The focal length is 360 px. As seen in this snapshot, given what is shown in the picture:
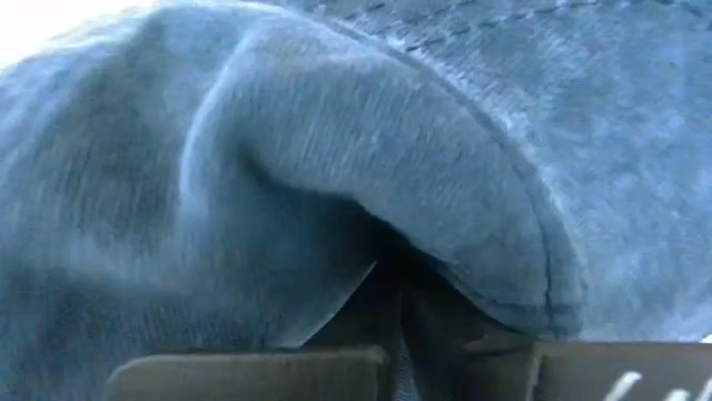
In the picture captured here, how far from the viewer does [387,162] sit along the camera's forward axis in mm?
84

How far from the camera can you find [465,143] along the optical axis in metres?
0.080

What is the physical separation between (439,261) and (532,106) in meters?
0.043

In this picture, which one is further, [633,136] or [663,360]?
[633,136]

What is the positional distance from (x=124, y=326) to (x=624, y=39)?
14.9cm

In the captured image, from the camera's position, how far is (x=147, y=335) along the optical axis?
0.100 metres

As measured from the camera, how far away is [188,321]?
9.9 centimetres

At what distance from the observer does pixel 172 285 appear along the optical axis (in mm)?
97

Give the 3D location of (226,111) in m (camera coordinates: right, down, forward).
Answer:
(-0.033, -0.023, 0.088)

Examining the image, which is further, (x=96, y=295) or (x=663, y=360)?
(x=96, y=295)

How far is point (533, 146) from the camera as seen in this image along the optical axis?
0.274 ft

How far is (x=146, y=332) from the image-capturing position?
100 mm

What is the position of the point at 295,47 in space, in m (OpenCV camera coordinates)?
(-0.015, -0.037, 0.084)

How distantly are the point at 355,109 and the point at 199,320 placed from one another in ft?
0.232

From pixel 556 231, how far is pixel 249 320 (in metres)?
0.083

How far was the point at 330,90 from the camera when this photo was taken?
82 mm

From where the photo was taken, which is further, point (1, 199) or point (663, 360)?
point (1, 199)

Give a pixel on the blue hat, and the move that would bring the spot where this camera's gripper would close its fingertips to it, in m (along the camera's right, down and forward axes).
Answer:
(367, 167), offset (-0.008, -0.028, -0.025)
